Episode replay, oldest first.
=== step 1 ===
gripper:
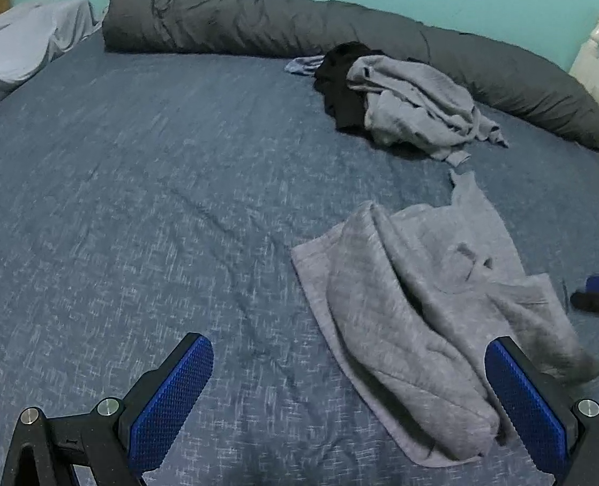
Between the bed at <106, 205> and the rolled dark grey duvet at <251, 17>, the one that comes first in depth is the bed.
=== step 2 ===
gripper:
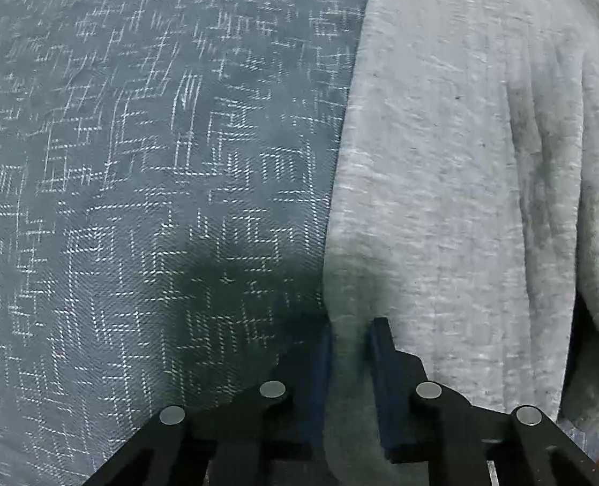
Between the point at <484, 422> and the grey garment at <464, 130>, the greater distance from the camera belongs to the grey garment at <464, 130>.
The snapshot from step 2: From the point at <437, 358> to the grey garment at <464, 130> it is 4 inches.
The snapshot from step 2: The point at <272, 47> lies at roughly 6 inches from the camera.
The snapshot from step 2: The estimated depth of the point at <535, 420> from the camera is 2 inches.
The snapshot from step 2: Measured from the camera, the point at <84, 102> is 5 inches away.
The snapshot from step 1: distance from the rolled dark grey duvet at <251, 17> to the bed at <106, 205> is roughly 24 inches
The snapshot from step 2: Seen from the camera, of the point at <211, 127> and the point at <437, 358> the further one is the point at <211, 127>.
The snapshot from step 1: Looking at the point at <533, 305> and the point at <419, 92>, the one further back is the point at <419, 92>.
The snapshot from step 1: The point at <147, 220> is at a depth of 16 inches.
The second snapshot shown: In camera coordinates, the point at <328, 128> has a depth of 6 inches.
